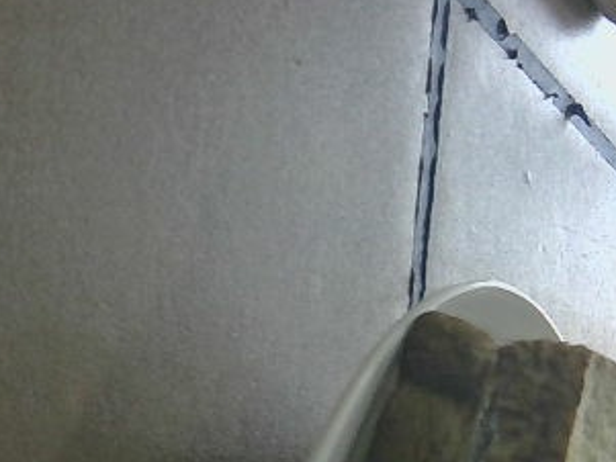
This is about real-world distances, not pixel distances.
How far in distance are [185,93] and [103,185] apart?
29mm

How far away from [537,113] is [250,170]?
0.178 metres

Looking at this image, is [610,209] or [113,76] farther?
[610,209]

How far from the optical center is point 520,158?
1.093 ft

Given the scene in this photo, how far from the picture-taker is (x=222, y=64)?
19.2cm

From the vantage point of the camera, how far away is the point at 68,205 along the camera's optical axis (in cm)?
15.6

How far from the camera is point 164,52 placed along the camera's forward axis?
178 millimetres

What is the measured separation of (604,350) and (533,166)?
0.381 ft

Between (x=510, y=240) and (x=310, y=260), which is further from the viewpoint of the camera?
(x=510, y=240)

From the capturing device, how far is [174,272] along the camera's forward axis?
0.178 m

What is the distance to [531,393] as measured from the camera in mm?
171

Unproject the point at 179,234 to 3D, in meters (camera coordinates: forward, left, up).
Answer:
(0.180, 0.024, -0.001)

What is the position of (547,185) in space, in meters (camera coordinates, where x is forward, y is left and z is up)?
(0.358, -0.088, 0.017)

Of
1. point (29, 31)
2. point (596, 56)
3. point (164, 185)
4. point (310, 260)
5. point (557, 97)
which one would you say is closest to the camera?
point (29, 31)

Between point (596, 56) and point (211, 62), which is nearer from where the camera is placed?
point (211, 62)

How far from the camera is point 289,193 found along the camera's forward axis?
0.696 ft

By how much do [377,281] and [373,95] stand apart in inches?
1.87

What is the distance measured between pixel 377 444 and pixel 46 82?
9.0 centimetres

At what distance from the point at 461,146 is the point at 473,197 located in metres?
0.017

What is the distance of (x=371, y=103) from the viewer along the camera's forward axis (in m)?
0.245

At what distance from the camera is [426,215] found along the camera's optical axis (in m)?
0.270

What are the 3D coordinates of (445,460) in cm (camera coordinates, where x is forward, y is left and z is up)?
(17.4, -2.5, -4.2)

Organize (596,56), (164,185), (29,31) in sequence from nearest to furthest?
(29,31), (164,185), (596,56)
